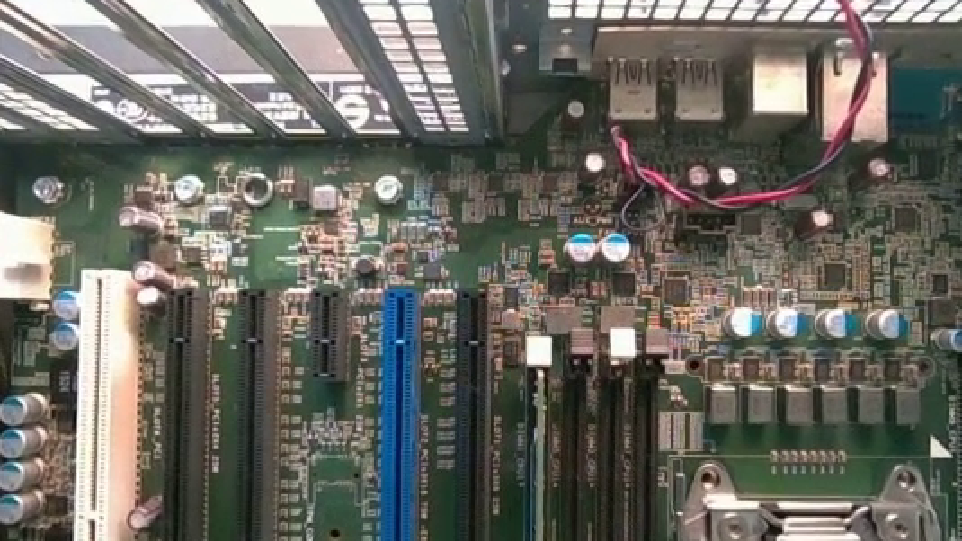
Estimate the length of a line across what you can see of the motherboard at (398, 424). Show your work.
Real span ~ 26.9 cm
Endpoints: (20, 434), (960, 410)
Span in the image = sqrt((960 - 20)**2 + (434 - 410)**2) = 940 px
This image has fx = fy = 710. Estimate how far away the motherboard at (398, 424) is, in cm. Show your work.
Distance = focal length * real span / span in the image = 710 * 26.9 / 940 = 20.3 cm
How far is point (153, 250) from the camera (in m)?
0.20
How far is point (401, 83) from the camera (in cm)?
15.6
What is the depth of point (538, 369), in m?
0.19
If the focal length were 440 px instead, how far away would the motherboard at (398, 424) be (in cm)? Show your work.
Distance = focal length * real span / span in the image = 440 * 26.9 / 940 = 12.6 cm
